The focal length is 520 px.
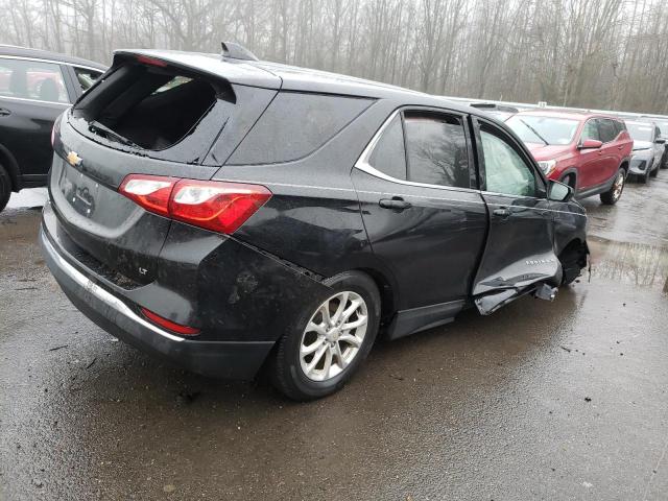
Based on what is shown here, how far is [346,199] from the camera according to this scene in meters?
2.65

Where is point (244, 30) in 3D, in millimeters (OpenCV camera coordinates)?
(-6608, -16268, 38812)

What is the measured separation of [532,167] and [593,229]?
4.75m

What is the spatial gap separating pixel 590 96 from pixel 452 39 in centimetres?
968

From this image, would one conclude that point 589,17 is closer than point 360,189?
No

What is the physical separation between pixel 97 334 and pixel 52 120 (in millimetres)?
3217

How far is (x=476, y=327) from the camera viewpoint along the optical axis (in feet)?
14.0

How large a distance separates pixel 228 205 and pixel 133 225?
46 cm

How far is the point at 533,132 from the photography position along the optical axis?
29.3 feet

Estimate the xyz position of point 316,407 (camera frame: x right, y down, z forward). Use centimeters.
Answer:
(-10, 88, 293)

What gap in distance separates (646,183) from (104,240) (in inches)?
638

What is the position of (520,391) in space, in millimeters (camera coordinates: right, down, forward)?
(1187, 901, 3340)

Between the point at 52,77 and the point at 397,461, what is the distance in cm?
561

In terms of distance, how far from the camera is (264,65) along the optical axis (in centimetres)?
295

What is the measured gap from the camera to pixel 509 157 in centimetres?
412

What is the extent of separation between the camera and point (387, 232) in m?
2.88

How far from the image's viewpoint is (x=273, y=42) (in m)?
38.1

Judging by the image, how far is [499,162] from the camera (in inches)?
155

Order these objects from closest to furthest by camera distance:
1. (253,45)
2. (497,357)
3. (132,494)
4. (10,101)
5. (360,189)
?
(132,494) → (360,189) → (497,357) → (10,101) → (253,45)

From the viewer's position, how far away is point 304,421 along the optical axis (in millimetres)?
2799

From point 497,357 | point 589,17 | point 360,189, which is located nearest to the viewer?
point 360,189

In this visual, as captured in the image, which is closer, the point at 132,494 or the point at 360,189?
the point at 132,494

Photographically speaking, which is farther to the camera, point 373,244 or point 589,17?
point 589,17
